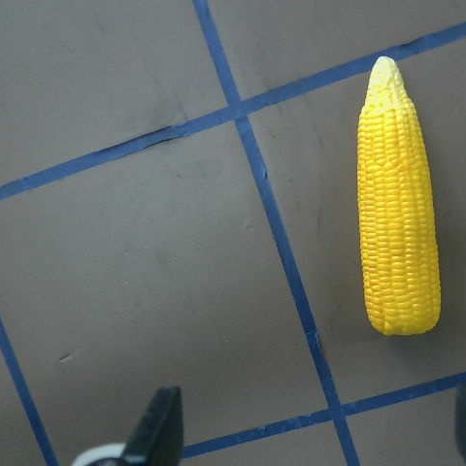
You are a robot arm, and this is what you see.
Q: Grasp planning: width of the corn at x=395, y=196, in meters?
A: It's about 0.046 m across.
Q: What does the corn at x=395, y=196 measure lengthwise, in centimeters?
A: Roughly 18.1 cm.
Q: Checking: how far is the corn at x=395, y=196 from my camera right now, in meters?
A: That's 0.282 m.
